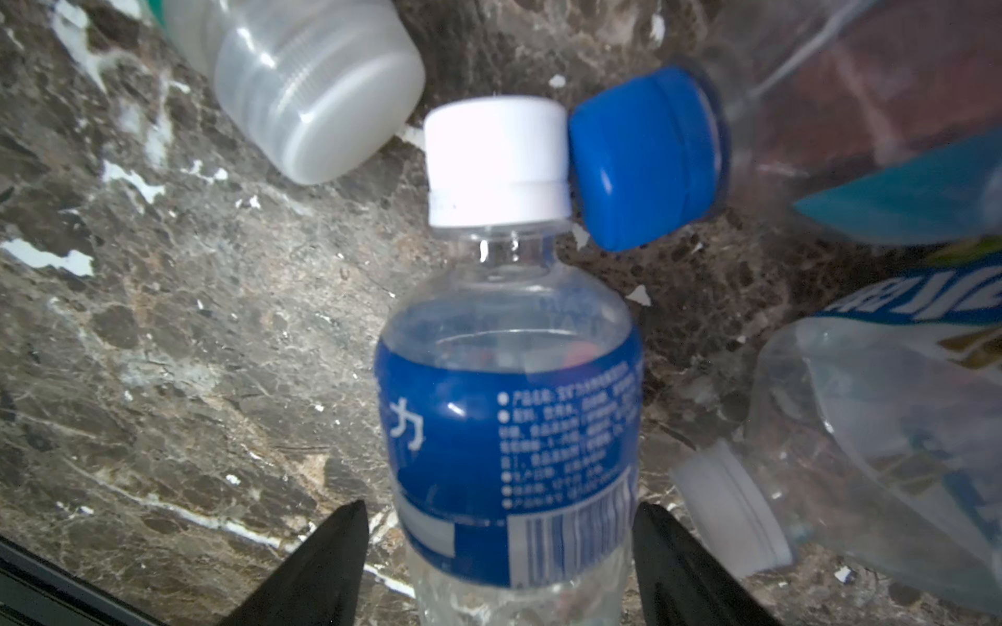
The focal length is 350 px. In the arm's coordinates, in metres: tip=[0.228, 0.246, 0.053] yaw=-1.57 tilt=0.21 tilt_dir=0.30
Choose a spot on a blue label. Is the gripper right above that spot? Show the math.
Blue label: at (509, 422)
Where the gripper would land: (492, 524)
Error right in the image ≈ 0.005 m
Error up in the image ≈ 0.043 m
Image right, in the arm's axes = (cos(yaw), sin(yaw)) = (cos(-1.57), sin(-1.57)) = (0.001, -1.000)
Image up, in the arm's axes = (-sin(yaw), cos(yaw)) = (1.000, 0.001)
Move = error right × image right + error up × image up = 0.005 × (0.001, -1.000) + 0.043 × (1.000, 0.001) = (0.043, -0.005) m
New position = tip + move = (0.228, 0.246) + (0.043, -0.005) = (0.271, 0.241) m
Length of the move = √(0.043² + (-0.005)²) = 0.043 m
Lined up (within 0.02 m)? 0.043 ≥ 0.02, so no
